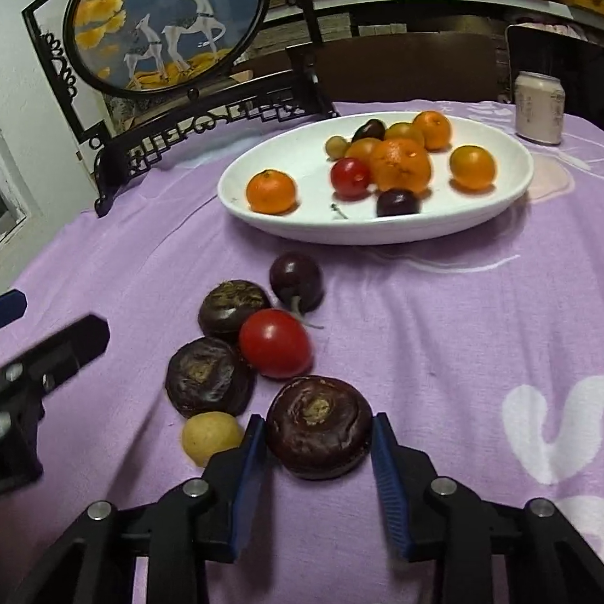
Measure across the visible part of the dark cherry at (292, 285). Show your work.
Physical span ≈ 2.7 cm
Edge pixels: (276, 297), (320, 268)
Span in pixels = √((320 − 276)² + (297 − 268)²) = 53 px
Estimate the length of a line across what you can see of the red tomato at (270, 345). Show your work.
Physical span ≈ 3.0 cm
Edge pixels: (243, 356), (307, 331)
Span in pixels = √((307 − 243)² + (356 − 331)²) = 69 px
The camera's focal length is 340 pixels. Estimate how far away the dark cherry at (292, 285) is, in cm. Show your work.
Depth = focal length × physical span / span in pixels = 340 × 2.7 / 53 = 17.3 cm
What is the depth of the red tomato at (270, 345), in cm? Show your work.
Depth = focal length × physical span / span in pixels = 340 × 3.0 / 69 = 14.8 cm
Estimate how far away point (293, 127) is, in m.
0.451
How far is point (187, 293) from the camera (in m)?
0.213
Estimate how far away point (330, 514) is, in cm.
11.1
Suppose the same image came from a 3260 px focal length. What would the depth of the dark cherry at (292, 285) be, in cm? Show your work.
Depth = focal length × physical span / span in pixels = 3260 × 2.7 / 53 = 166.1 cm
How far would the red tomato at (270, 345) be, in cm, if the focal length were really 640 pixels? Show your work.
Depth = focal length × physical span / span in pixels = 640 × 3.0 / 69 = 27.8 cm
